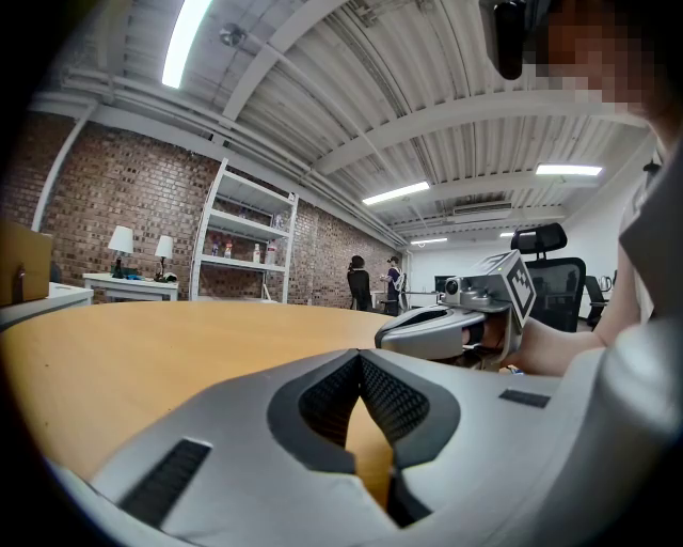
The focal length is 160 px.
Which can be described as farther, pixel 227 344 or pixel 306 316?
pixel 306 316

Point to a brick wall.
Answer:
(96, 202)

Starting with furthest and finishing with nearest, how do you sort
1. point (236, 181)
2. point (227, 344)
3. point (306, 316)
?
point (236, 181) > point (306, 316) > point (227, 344)

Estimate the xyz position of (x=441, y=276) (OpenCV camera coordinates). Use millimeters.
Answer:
(2641, 248, 4448)

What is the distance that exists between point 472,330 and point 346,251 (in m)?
3.41

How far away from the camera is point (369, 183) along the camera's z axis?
2.99 m

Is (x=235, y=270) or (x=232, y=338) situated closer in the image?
(x=232, y=338)

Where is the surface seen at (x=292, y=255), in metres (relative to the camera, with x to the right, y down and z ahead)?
(-0.939, -0.191, 2.450)

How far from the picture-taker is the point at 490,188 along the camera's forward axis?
2205mm

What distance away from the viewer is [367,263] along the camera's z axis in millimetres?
4154

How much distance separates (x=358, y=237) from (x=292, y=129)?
2.61m

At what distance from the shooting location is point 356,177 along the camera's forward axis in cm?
283.0

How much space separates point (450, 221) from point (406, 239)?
1.50 meters

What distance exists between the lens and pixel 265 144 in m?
1.55

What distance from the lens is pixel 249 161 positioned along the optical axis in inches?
71.29

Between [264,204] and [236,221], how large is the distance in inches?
24.49

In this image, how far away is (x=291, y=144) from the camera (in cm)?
199.4

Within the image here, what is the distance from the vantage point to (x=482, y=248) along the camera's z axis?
3.84 meters
